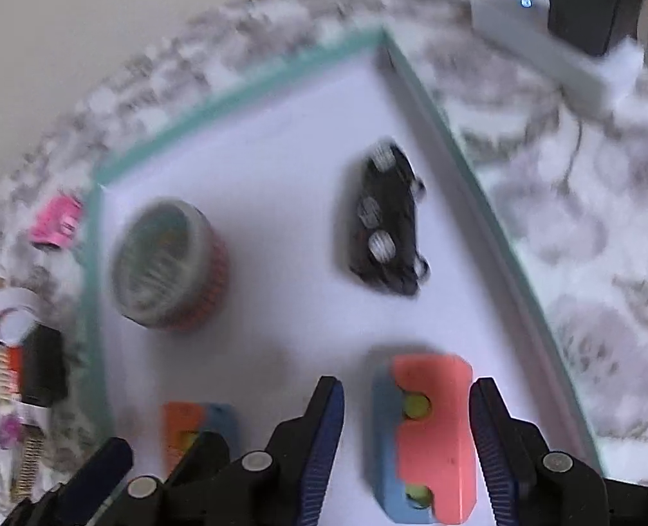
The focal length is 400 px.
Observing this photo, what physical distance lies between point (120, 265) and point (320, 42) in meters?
0.21

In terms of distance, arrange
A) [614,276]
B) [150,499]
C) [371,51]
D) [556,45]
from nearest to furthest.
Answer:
[150,499]
[614,276]
[556,45]
[371,51]

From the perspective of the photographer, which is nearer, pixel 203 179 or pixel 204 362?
pixel 204 362

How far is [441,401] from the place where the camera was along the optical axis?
0.459 feet

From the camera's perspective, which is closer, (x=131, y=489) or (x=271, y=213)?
(x=131, y=489)

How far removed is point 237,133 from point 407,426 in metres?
0.21

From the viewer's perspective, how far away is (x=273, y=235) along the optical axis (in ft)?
0.71

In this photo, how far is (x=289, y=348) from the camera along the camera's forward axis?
0.624 feet

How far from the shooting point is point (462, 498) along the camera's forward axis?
125 mm

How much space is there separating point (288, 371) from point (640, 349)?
169 millimetres

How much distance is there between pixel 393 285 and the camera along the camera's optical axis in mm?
162

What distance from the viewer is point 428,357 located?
0.15 meters

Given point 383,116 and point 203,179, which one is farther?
point 203,179

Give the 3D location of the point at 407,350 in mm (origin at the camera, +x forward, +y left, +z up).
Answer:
(171, -37, -39)

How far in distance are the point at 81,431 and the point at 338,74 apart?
29.9 centimetres

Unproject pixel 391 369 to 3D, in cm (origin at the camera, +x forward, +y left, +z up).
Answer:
(15.2, -2.6, -4.2)

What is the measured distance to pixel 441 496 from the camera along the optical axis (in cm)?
12.7

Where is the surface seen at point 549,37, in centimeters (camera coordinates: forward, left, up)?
(17.9, -12.5, 13.8)

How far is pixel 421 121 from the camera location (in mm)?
209

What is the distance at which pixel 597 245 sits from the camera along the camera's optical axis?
15.8 cm

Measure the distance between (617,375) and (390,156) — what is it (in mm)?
143

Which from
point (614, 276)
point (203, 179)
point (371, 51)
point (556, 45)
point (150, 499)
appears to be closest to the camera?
point (150, 499)

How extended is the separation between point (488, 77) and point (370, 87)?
74 millimetres
